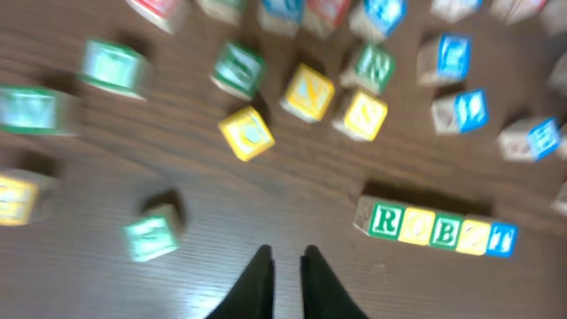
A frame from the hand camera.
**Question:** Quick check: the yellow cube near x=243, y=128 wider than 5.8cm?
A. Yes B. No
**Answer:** B.

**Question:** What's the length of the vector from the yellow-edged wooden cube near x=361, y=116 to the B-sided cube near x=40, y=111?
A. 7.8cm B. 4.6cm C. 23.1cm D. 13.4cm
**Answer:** C.

